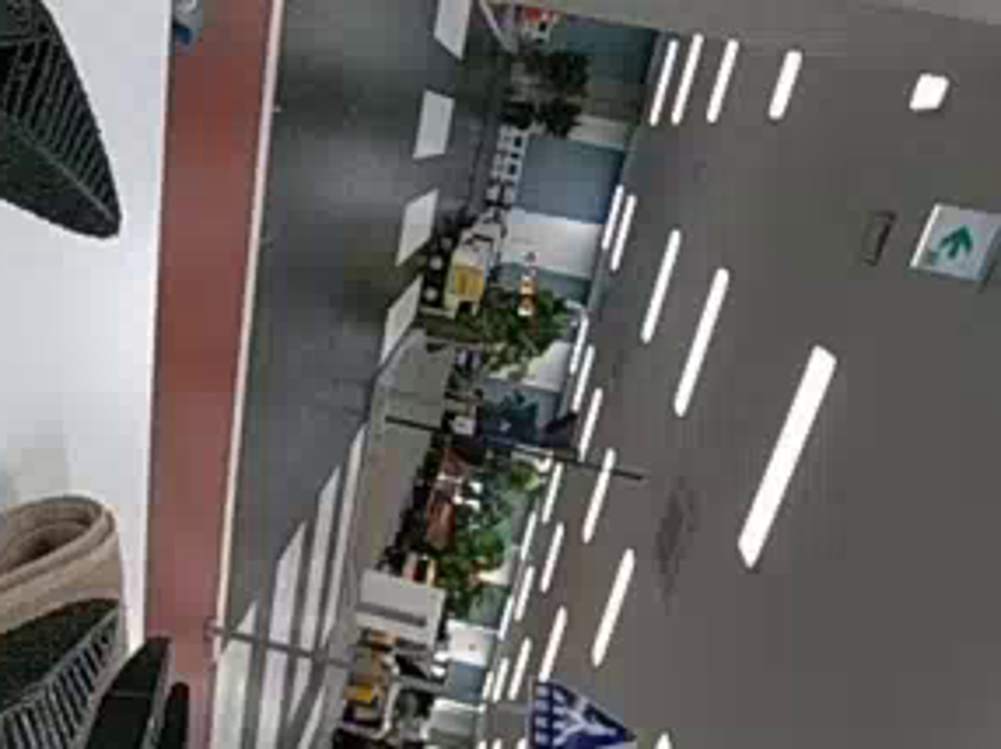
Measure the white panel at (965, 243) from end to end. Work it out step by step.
Physical size ≈ 24.6 cm
Opposite edges: (925, 233), (997, 251)
Size in the image = √((997 - 925)² + (251 - 233)²) = 74 px
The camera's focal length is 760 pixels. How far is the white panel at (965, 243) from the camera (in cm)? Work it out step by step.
Depth = focal length · physical size / size in the image = 760 · 24.6 / 74 = 252.6 cm
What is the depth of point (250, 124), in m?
2.826
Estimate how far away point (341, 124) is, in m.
4.015
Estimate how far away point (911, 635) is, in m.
2.705
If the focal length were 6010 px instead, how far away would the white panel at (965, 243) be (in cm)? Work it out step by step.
Depth = focal length · physical size / size in the image = 6010 · 24.6 / 74 = 1997.9 cm
